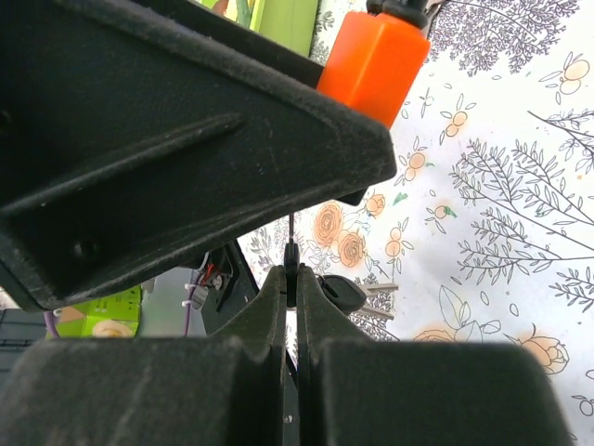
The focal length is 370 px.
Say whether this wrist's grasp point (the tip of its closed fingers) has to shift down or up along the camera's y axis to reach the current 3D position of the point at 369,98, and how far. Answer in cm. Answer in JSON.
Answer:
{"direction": "up", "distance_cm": 4.8}

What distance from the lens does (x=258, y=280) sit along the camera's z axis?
0.40m

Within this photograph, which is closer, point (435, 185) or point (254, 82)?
point (254, 82)

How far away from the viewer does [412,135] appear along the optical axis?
252mm

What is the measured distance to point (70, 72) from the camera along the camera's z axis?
0.222ft

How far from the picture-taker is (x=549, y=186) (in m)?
0.17

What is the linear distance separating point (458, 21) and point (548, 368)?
0.21 metres

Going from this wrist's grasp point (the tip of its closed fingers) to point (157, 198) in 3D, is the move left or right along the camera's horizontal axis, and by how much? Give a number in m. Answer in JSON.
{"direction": "left", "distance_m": 0.030}

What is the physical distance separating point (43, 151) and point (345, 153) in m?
0.06

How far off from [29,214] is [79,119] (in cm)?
2.1

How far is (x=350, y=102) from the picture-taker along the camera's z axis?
82 millimetres

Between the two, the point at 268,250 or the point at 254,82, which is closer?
the point at 254,82

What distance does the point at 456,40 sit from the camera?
9.29 inches

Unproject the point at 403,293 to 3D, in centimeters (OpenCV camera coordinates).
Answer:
(6.8, 4.2, 23.3)

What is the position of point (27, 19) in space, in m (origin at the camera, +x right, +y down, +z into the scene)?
(-0.047, -0.036, 0.063)

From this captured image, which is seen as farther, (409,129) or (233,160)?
(409,129)

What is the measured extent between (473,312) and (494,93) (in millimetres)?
123

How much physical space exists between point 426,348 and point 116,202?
0.07m

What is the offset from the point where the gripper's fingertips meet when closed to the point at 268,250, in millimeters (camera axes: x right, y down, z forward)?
(-29, 6, 244)

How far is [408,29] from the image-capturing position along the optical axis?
76 mm

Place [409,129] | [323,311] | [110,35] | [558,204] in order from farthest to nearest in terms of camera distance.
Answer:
[409,129], [558,204], [323,311], [110,35]

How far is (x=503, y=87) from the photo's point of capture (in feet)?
0.66

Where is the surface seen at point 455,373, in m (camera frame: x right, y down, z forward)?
(0.014, 0.013, 0.032)

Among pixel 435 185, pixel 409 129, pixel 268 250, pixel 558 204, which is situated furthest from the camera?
pixel 268 250

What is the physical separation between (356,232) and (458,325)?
0.348 feet

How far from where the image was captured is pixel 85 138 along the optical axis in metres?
0.07

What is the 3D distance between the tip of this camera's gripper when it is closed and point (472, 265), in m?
0.11
